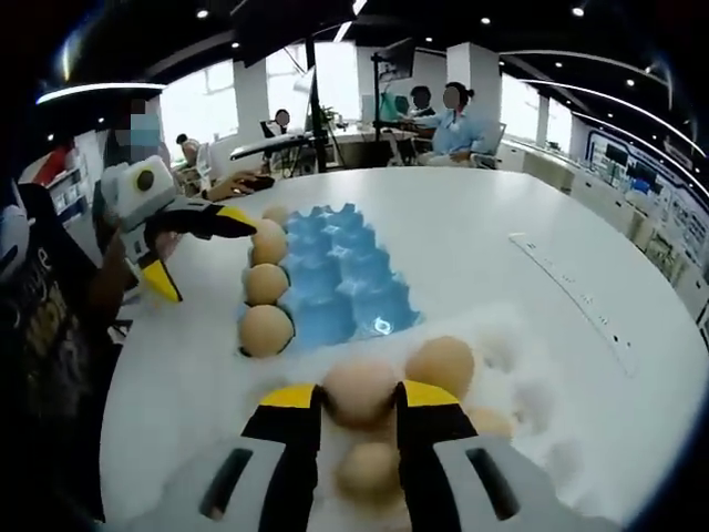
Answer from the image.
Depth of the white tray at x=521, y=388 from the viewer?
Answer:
0.110 meters
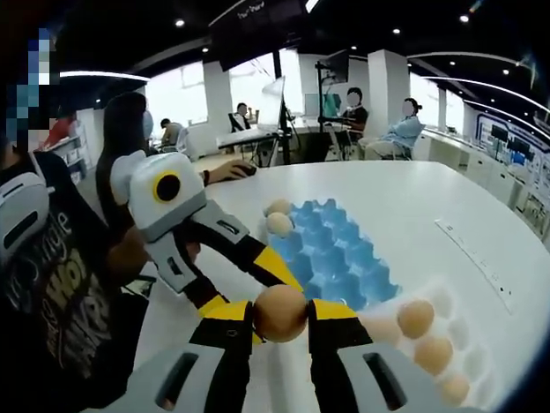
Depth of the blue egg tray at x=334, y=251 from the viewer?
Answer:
0.235 meters
